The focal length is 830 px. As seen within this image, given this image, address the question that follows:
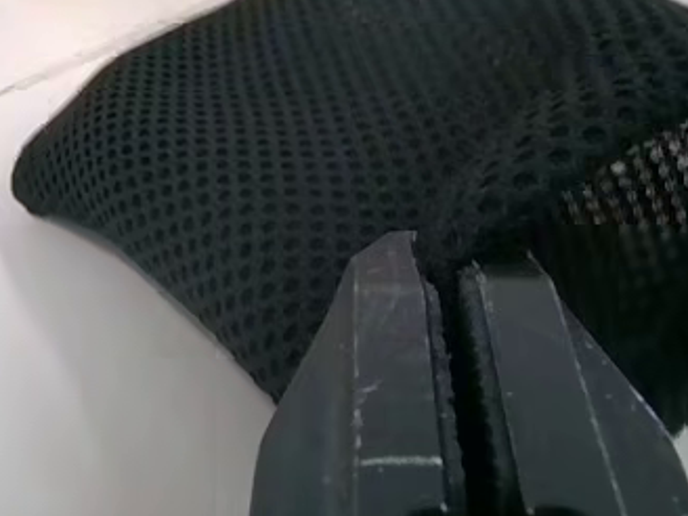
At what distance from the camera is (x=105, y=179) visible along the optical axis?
0.159m

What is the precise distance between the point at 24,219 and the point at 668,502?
152 mm

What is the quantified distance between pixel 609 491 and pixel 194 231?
3.65 inches

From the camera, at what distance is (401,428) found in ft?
0.205

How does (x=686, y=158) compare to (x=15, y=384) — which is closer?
(x=686, y=158)

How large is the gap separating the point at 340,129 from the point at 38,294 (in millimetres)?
69

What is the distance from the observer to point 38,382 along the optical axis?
0.146 m

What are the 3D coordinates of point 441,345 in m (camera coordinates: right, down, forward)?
(0.008, 0.007, 0.071)

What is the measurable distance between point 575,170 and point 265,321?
2.26 inches

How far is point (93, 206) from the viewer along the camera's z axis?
16.3 centimetres

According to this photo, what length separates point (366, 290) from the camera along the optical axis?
74mm

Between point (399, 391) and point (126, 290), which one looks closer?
point (399, 391)

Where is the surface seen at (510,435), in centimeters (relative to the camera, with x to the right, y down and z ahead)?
(1.2, 1.3, 6.3)

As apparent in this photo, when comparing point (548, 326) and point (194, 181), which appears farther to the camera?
point (194, 181)

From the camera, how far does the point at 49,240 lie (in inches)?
6.82

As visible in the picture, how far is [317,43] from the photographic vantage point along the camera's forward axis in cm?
16.3

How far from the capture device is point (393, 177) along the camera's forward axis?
0.127 m
